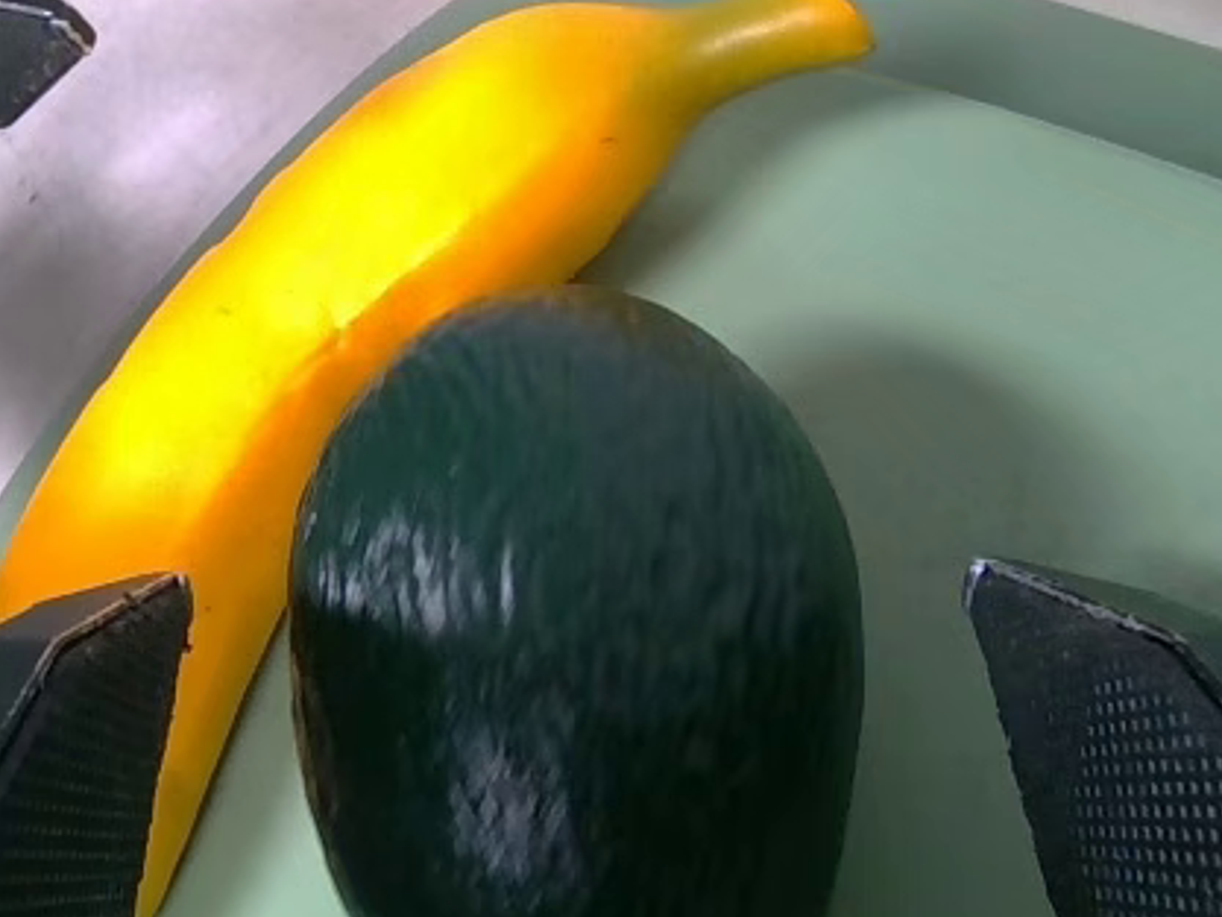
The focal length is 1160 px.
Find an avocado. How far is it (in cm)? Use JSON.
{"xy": [581, 646], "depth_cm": 8.8}
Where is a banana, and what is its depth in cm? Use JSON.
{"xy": [496, 162], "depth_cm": 14.4}
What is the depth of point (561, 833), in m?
0.083
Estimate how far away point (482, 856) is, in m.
0.084
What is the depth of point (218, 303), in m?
0.155
